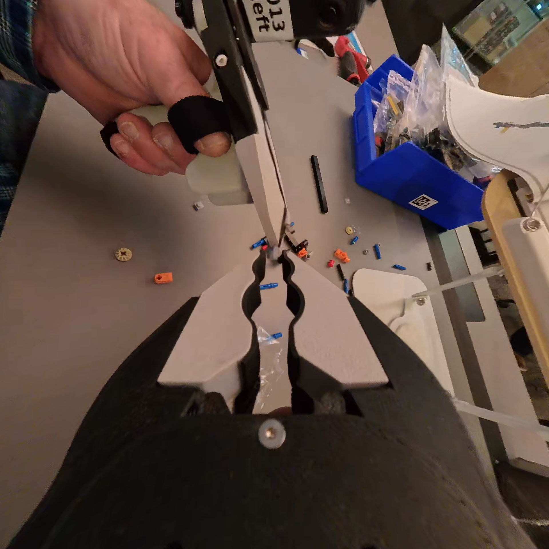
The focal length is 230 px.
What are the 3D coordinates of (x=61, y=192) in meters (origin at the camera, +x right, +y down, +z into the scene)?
(-0.193, -0.075, 0.208)

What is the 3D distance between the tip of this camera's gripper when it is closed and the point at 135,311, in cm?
14.3

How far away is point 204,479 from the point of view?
1.69 inches

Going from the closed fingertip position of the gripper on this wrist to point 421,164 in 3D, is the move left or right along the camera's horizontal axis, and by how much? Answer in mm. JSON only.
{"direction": "right", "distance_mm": 218}

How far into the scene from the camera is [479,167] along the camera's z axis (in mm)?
353

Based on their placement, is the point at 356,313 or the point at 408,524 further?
the point at 356,313

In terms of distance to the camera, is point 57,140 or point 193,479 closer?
point 193,479

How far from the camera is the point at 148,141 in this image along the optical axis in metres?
0.16

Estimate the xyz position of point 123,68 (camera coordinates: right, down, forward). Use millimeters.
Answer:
(-88, -121, 135)

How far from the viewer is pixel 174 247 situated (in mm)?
237

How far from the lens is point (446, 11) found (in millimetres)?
738

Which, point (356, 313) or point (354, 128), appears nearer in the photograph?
point (356, 313)

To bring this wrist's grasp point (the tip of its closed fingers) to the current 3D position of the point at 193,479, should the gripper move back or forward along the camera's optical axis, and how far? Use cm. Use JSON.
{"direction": "back", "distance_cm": 11.0}

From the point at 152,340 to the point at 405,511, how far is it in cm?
7.4

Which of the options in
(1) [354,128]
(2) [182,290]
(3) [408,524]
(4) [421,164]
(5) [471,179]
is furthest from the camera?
(1) [354,128]

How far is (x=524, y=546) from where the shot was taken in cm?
3.9

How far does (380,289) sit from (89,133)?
0.40 m

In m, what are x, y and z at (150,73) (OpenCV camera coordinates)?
(-0.071, -0.115, 0.132)

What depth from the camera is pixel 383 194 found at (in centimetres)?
41.9

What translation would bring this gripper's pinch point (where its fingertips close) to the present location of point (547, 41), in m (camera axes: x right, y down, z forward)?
(2.434, -2.058, 1.900)

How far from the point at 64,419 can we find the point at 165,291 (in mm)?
114

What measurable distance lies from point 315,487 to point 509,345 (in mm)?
632

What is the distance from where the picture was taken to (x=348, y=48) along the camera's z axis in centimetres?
54.6

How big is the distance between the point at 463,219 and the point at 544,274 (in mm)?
343

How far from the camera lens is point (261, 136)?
0.440 ft

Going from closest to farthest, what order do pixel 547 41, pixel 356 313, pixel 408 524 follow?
pixel 408 524
pixel 356 313
pixel 547 41

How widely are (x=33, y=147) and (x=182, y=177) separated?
0.413ft
